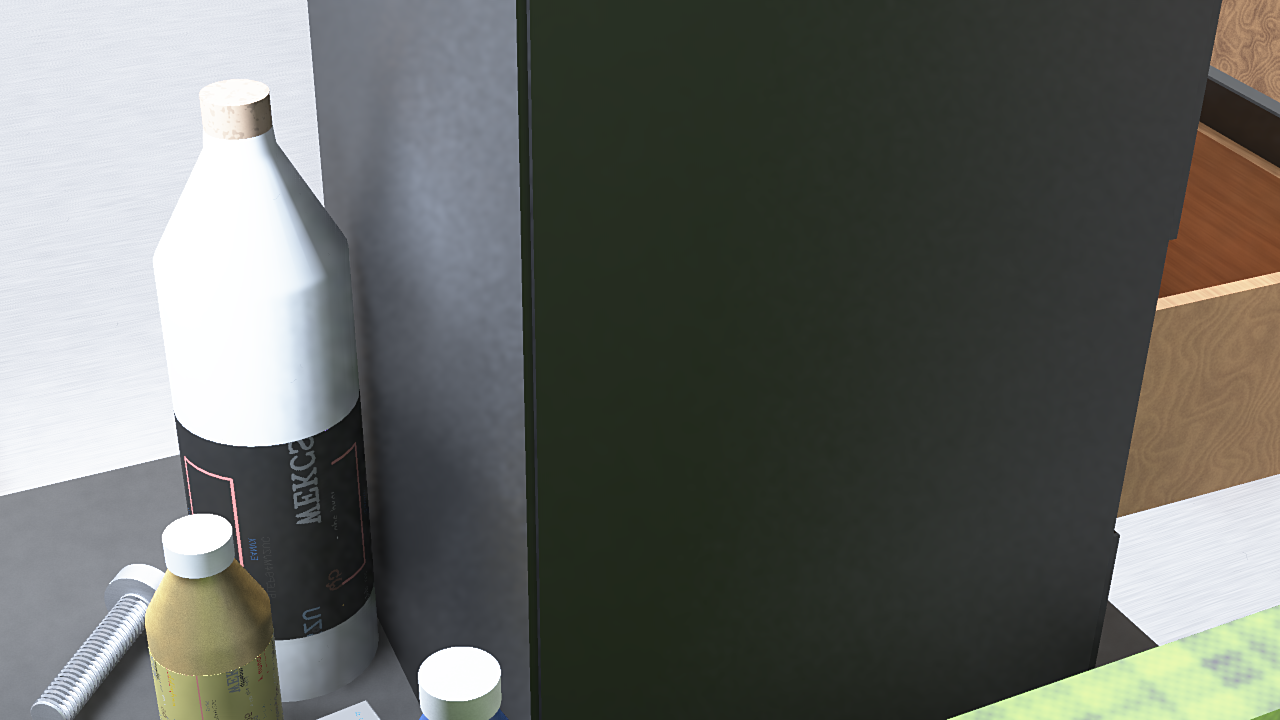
Q1. Could you work out the distance between pixel [46, 225] and the bottle @ [211, 630]? Tell me briefly.
A1. Looks like 92.2 inches.

Q2. Could you work out the distance between the bolt @ [101, 644] and pixel [104, 70]? Tell me briefly.
A2. Looks like 112.3 inches.

Q3. Could you work out the distance between pixel [1109, 481] and pixel [899, 636]? Tell me briefly.
A3. Looks like 4.4 inches.

Q4. Could you work out the distance between pixel [291, 616] and pixel [344, 670]? Tell me briefly.
A4. Looks like 2.0 inches.

Q5. Which of the bottle @ [211, 630] or pixel [344, 670] is the shorter distance from the camera? Tell me briefly.
A5. The bottle @ [211, 630], by the look of it.

Q6. I'd like the distance from the camera to pixel [104, 70]. Tell me briefly.
A6. 139.5 inches or so.

Q7. For this image, is the bolt @ [101, 644] less than 10 inches away from the camera? Return a boolean.
A7. false

Q8. How far is pixel [202, 364] from me, looking through this camera? Answer in a sentence.
A8. Pixel [202, 364] sits about 31.7 inches away.

